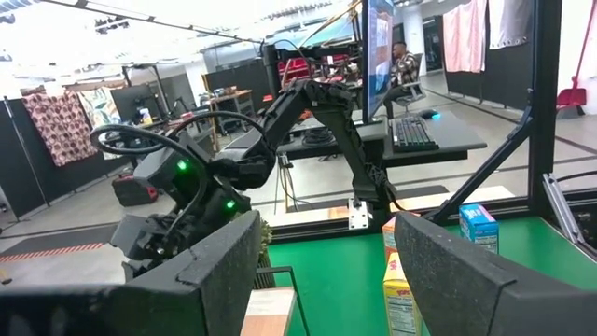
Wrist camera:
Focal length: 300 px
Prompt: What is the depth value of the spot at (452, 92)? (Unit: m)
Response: About 5.62m.

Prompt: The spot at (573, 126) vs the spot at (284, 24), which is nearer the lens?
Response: The spot at (573, 126).

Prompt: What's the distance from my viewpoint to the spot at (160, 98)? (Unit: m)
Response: About 4.47m.

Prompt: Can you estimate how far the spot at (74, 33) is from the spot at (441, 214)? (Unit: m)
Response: About 5.51m.

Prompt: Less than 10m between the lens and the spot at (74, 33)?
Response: Yes.

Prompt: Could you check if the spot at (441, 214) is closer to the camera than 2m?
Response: Yes.

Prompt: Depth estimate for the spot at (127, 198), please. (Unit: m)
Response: About 3.87m.

